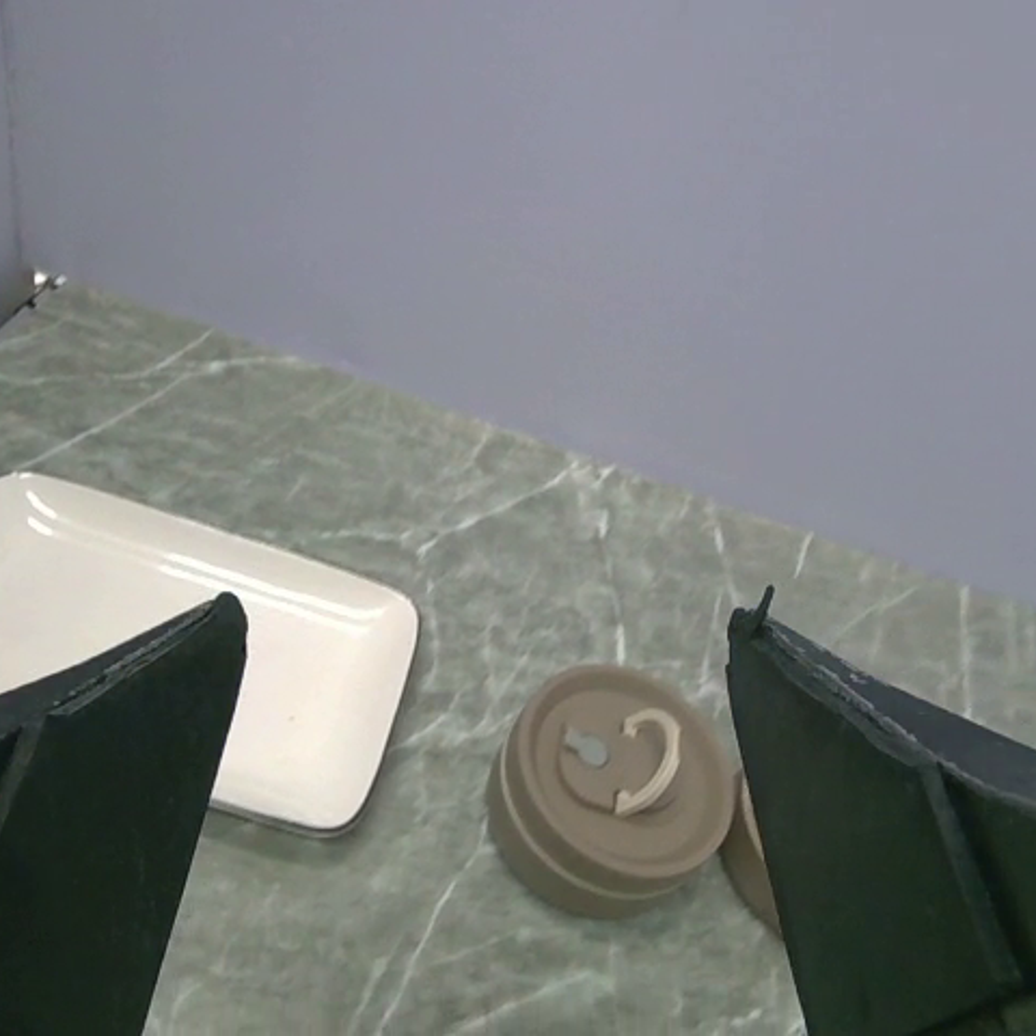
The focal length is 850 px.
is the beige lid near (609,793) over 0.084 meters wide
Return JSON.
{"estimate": true}
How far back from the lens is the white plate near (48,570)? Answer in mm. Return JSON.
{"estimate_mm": 441}
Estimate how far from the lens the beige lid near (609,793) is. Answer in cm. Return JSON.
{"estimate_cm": 40.5}
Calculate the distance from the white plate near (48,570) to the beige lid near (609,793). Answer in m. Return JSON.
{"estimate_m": 0.311}
